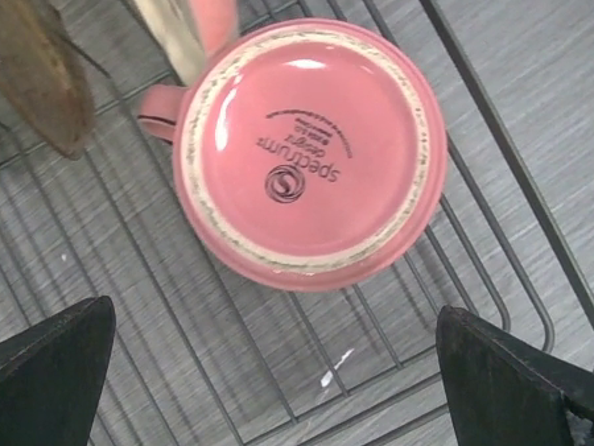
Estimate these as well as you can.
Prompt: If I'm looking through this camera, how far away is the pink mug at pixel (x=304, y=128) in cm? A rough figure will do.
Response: approx. 18 cm

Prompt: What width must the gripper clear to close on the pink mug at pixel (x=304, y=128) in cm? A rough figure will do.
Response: approx. 8 cm

